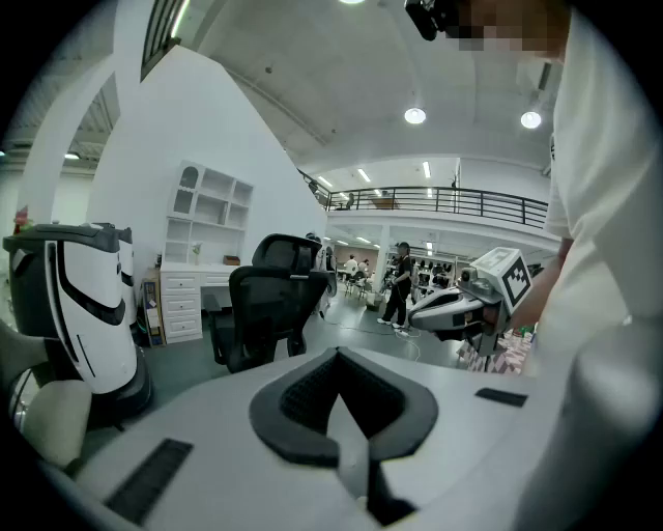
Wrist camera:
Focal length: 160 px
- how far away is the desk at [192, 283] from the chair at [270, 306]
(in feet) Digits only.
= 4.2
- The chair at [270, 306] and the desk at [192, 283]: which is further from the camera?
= desk
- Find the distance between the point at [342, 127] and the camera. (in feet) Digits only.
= 16.0
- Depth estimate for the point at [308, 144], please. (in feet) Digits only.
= 20.5
